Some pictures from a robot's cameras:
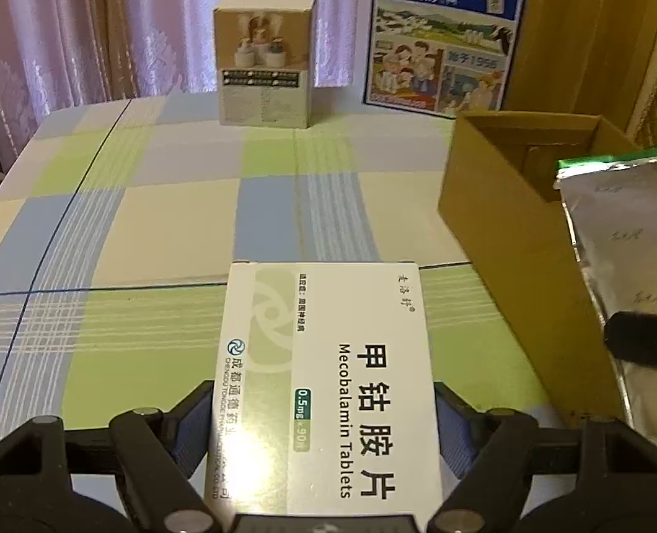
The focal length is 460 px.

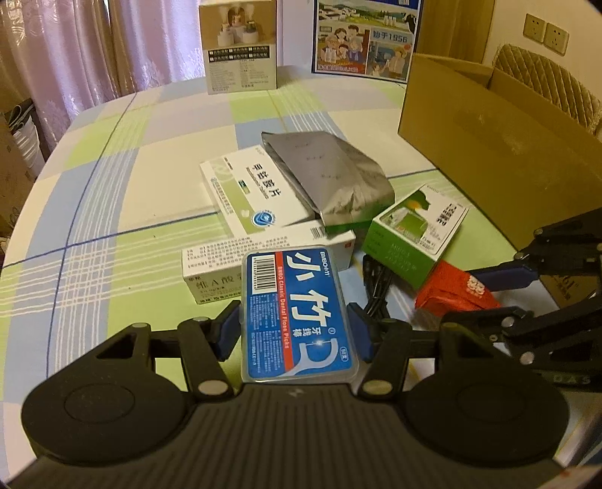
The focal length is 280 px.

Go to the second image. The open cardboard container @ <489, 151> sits 23.9 cm from the camera.
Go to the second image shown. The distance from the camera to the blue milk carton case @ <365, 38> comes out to 46.7 cm.
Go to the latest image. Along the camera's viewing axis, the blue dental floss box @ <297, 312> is 13.6 cm out.
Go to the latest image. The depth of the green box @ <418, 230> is 19.7 cm.
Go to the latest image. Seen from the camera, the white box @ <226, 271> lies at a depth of 18.6 cm.
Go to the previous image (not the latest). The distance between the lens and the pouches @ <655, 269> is 15.8 cm.
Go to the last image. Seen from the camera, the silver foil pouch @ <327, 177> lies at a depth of 22.2 cm.
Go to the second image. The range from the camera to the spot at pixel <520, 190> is 21.7 cm.
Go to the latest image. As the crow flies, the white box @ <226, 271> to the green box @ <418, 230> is 14.1 cm.
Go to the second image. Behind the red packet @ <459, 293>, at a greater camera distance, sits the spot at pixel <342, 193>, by 5.9 cm.
